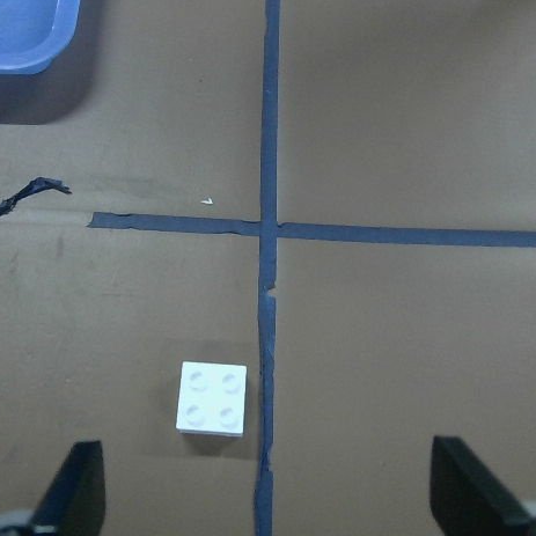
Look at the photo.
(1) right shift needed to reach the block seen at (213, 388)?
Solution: No.
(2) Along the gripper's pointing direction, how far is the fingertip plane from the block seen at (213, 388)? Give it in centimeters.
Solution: 9.5 cm.
